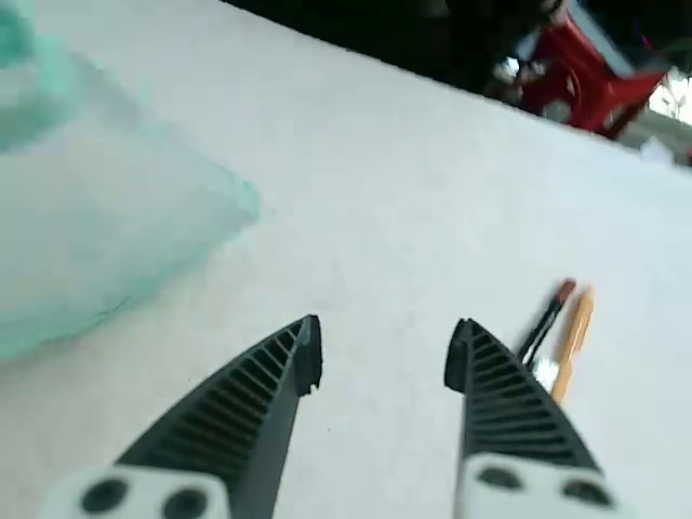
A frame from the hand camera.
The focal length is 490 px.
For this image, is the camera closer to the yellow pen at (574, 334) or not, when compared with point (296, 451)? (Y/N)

N

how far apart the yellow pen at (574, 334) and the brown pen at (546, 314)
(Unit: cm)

Straight line: 2.2 centimetres.

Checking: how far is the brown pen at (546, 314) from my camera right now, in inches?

Its depth is about 13.6 inches.

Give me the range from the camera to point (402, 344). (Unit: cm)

32.2 centimetres or so.

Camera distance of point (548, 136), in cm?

I'd say 42.7 centimetres.

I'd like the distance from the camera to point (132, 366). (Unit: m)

It's about 0.290 metres away.

